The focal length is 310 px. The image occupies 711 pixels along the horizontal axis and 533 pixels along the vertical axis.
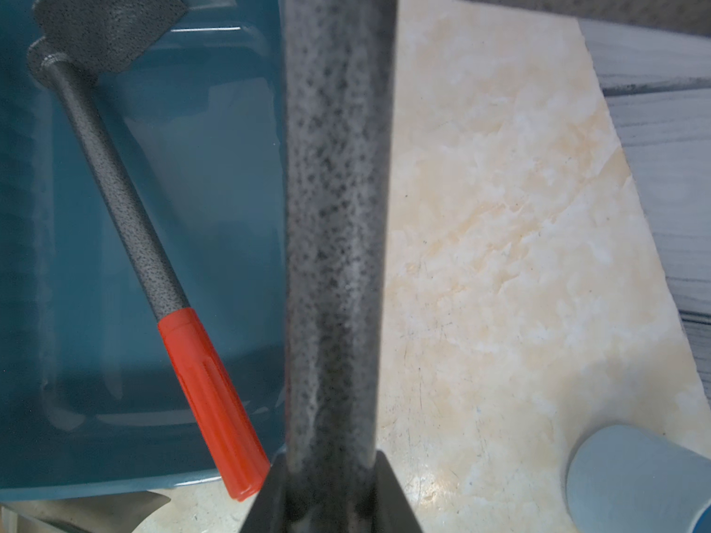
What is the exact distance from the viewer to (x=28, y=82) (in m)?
0.253

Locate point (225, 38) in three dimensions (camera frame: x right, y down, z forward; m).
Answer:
(-0.119, -0.192, 0.282)

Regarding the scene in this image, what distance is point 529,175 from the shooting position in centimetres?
30.6

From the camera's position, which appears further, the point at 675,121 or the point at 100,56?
the point at 675,121

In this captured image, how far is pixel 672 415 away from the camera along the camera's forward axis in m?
0.297

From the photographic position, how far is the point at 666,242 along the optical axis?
312 mm

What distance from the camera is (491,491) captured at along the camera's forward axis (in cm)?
27.5

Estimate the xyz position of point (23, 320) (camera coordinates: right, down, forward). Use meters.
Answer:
(-0.266, 0.040, 0.230)

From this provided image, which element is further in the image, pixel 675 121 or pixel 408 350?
pixel 675 121

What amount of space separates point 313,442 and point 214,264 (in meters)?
0.239

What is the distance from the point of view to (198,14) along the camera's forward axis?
0.878 feet

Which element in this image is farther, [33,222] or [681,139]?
[681,139]

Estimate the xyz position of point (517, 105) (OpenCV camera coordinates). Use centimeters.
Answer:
(14.9, -14.0, 31.2)

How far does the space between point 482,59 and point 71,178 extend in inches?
15.21

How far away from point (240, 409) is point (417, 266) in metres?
0.180

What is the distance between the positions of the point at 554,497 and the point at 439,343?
158mm

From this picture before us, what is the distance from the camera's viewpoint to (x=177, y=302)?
193 mm

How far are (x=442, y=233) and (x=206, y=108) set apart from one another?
237 mm

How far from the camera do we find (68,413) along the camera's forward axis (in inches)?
9.32

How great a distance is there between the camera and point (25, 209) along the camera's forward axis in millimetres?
242

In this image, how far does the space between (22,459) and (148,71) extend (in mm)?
302
